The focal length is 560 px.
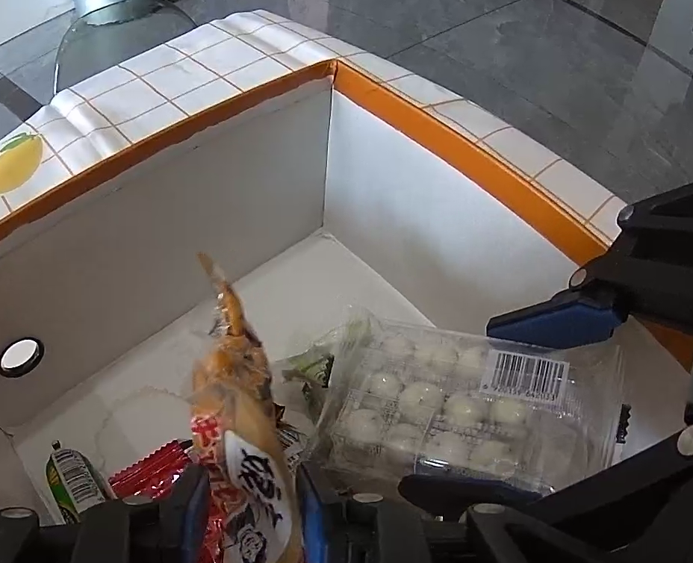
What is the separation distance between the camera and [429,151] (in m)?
0.23

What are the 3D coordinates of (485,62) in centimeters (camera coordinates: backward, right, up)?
(-128.0, 35.5, 54.1)

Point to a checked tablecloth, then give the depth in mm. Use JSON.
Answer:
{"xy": [178, 69], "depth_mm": 426}

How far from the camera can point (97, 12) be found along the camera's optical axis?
1.29 m

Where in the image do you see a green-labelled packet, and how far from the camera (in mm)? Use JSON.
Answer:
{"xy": [73, 480], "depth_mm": 205}

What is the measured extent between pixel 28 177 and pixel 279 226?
190 mm

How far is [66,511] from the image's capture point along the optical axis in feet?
0.66

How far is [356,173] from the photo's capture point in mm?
277

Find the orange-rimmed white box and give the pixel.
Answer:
(118, 144)

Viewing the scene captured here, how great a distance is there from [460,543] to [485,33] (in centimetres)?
152.9

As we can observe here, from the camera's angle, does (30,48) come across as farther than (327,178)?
Yes

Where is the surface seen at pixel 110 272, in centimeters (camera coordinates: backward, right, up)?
(-22.3, -10.0, 0.5)

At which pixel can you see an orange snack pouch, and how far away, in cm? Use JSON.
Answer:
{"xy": [245, 443], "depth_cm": 13.0}

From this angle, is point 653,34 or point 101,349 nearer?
point 101,349

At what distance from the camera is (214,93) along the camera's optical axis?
15.96 inches

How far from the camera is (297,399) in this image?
23.1 cm

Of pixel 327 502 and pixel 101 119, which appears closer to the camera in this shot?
pixel 327 502

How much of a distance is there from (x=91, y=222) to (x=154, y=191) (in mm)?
29

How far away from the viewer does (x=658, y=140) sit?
1.20 meters

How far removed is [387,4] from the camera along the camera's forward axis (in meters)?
1.44

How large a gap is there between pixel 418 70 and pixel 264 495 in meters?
1.23
